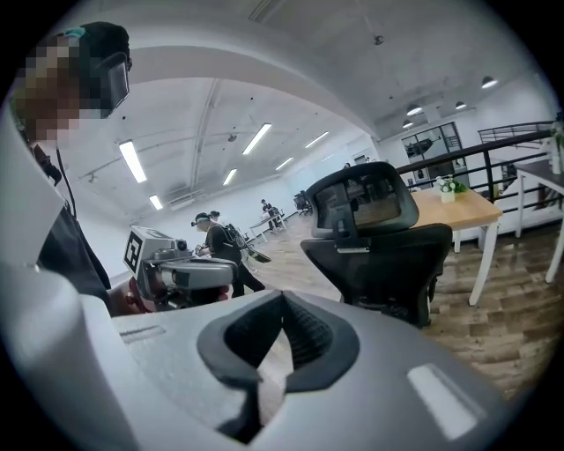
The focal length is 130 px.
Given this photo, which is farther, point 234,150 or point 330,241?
point 234,150

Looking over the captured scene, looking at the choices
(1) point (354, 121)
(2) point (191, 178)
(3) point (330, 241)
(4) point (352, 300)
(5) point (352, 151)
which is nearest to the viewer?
(3) point (330, 241)

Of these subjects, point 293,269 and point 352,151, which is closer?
point 293,269

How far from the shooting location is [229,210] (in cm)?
535.3

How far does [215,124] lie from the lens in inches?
104.88

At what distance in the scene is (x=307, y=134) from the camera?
5382 mm

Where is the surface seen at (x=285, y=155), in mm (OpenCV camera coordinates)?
(174, -3230, 5921)

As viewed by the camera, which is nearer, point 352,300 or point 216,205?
point 352,300

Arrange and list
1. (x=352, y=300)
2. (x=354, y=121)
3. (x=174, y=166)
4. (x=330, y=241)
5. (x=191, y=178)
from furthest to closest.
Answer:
(x=191, y=178)
(x=174, y=166)
(x=354, y=121)
(x=352, y=300)
(x=330, y=241)

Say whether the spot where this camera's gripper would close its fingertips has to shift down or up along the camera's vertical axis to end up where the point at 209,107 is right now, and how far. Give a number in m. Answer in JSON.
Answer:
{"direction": "up", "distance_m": 2.235}

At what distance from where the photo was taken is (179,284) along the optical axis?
13.0 cm

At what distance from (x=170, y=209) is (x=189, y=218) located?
82.9 cm

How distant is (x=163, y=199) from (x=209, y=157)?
2464mm

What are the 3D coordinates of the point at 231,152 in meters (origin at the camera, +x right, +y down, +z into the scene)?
(-1.826, -2.571, 4.351)

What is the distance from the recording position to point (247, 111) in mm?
2742

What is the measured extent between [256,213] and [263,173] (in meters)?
1.95

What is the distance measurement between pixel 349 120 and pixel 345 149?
3416 millimetres

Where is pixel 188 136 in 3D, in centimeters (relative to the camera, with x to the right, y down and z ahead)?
(-211.8, -198.3, 232.9)

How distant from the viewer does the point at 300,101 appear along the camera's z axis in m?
3.13

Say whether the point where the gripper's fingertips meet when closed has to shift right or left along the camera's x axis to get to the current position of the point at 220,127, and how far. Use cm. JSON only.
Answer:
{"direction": "left", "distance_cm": 158.4}

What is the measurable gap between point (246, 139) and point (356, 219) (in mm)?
4853

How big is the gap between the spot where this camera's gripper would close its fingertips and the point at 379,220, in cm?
33.9

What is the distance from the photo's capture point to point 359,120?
2.27 m

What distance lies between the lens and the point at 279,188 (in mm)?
6354

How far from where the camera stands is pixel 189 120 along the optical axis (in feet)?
6.35

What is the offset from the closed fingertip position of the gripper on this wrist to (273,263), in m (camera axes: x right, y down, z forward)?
(-0.176, 0.901, 2.928)

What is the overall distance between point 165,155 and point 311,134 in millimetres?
5780
